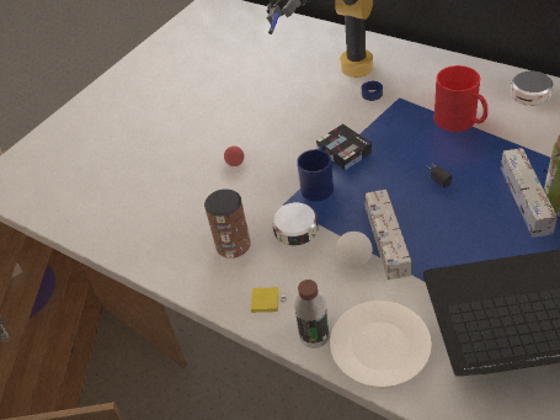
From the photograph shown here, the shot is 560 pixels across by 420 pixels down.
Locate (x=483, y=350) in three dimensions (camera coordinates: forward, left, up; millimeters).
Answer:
(1089, -317, -219)

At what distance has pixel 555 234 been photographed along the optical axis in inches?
49.10

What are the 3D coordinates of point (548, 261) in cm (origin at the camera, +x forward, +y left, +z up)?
(119.3, -45.9, -8.8)

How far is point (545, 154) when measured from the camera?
139.0cm

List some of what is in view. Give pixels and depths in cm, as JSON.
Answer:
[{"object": "mug", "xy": [315, 181], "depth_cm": 133.4}, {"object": "box", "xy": [345, 145], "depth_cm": 143.1}, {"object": "ball", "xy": [353, 249], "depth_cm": 120.3}]

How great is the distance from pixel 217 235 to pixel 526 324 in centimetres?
54.2

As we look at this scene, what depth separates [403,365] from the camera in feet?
3.59

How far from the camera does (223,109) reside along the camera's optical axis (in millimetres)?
1611

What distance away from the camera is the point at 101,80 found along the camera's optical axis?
174.7 cm

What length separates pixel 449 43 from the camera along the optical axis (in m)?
1.69

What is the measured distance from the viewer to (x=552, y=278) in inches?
45.98

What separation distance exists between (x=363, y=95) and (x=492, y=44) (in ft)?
1.10

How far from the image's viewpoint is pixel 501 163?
4.477ft
